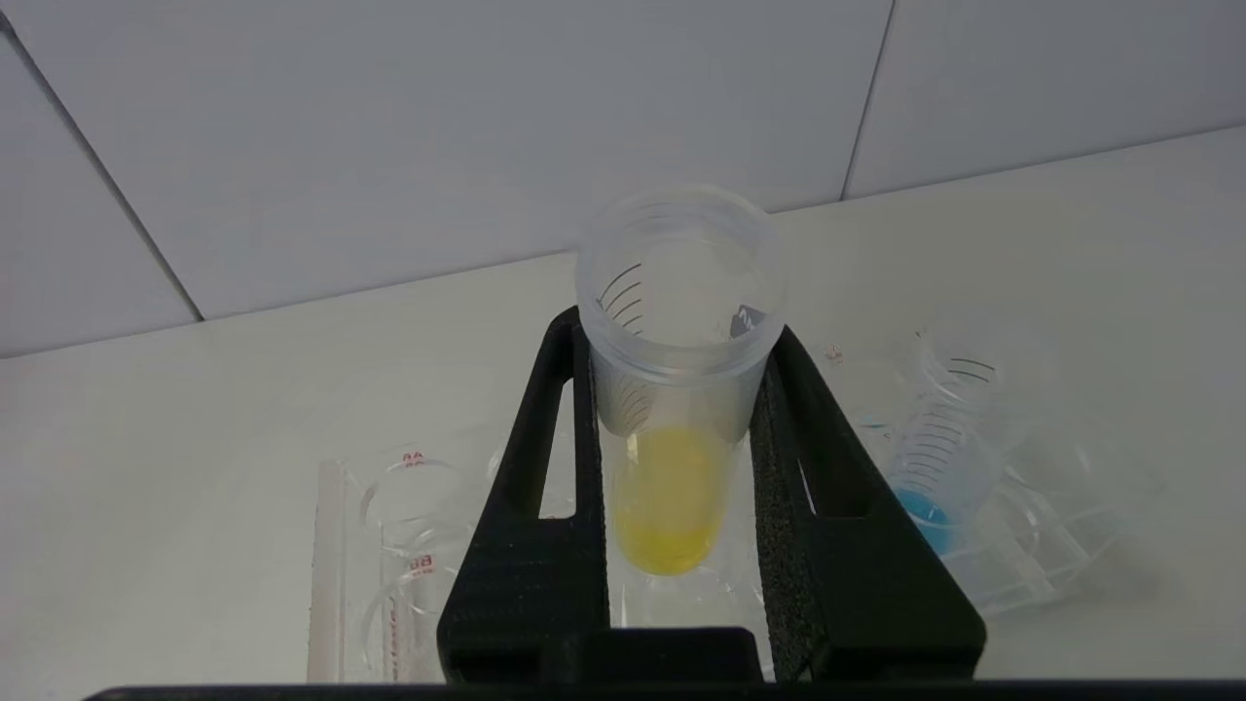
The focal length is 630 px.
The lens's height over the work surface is 23.7 centimeters.
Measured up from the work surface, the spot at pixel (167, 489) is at 0.0 centimeters.
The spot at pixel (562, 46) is 12.0 centimeters above the work surface.
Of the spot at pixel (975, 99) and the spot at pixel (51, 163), the spot at pixel (975, 99) is lower.
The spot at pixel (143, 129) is 10.9 centimeters above the work surface.
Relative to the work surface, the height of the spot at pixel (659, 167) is 4.7 centimeters.
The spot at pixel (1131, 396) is 0.0 centimeters above the work surface.
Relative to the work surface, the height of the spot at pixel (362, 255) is 2.4 centimeters.
